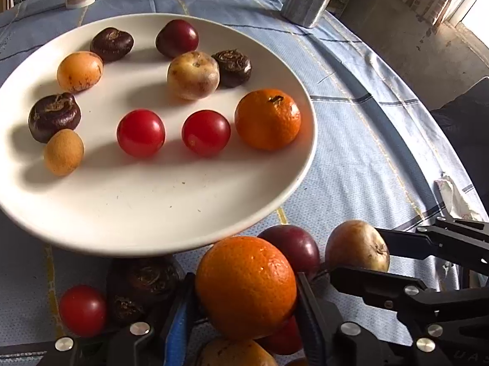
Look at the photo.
[request] Which is closest to the camera between the orange and the white plate?
[reply] Of the two, the orange and the white plate, the one nearest the camera is the orange.
[request] Compute the depth of the dark plum in camera coordinates.
[reply] The camera sees the dark plum at a depth of 137 millimetres.
[request] what's the real distance the tan fruit located at (x=355, y=244) to the cherry tomato located at (x=82, y=309)
[reply] The straight-line distance between the tan fruit and the cherry tomato is 151 millimetres.
[request] Depth reading at the cherry tomato?
[reply] The cherry tomato lies at roughly 101 millimetres from the camera.
[request] Edge to edge, how wide is the mandarin?
[reply] Measured across, the mandarin comes to 45 millimetres.
